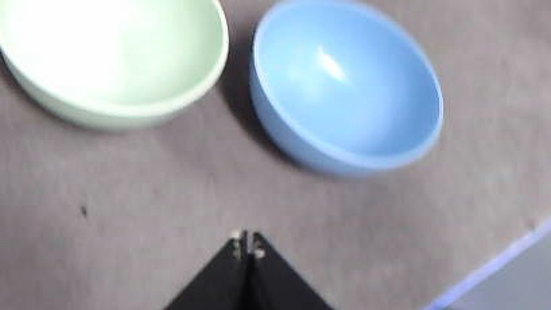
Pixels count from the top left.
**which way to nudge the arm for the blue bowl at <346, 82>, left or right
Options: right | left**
right

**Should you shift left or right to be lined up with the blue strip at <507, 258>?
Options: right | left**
right

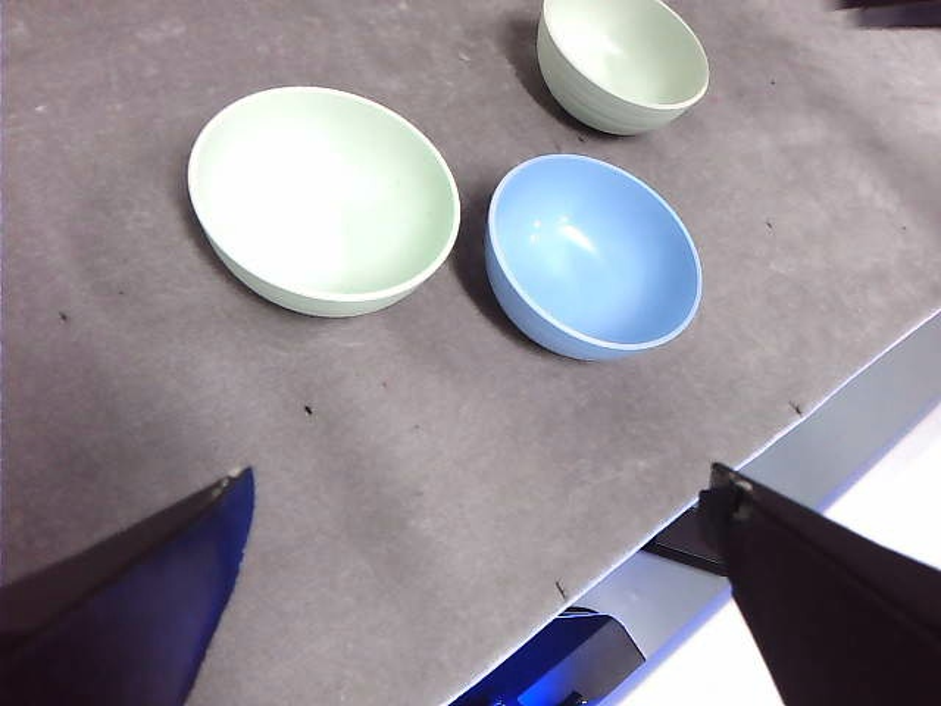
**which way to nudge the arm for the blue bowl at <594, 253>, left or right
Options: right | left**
right

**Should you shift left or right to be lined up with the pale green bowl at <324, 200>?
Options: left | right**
left

